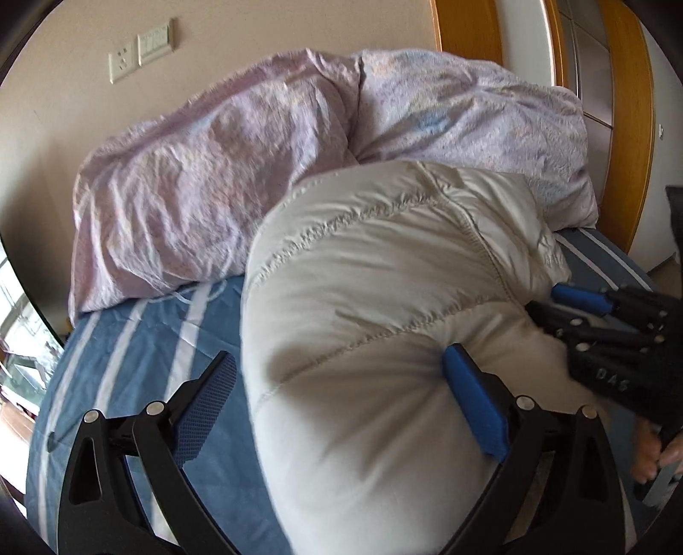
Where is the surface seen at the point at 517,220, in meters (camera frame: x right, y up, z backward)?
(0.150, 0.047, -0.182)

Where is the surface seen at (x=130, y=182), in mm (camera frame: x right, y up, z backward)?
(-338, 151, -300)

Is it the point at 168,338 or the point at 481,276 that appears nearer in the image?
the point at 481,276

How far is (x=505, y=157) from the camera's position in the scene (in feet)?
1.075

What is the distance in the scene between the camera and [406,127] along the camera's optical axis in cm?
34.7

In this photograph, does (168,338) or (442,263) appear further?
(168,338)

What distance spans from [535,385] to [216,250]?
37.0 cm

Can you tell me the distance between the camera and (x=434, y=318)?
0.397ft

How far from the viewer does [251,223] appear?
12.69 inches

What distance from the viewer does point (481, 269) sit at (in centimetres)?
14.6

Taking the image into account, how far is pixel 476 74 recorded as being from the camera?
296 mm

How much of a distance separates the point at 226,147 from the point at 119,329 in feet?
1.088

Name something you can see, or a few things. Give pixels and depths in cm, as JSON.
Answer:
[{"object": "blue white-striped bed", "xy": [128, 342], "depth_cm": 28.4}, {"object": "crumpled lilac duvet", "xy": [205, 171], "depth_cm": 30.3}]

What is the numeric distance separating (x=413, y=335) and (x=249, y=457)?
0.177 meters

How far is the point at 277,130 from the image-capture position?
0.317 meters

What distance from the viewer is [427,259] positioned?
0.144m

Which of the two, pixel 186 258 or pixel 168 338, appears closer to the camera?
pixel 168 338

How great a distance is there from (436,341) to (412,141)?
348 mm
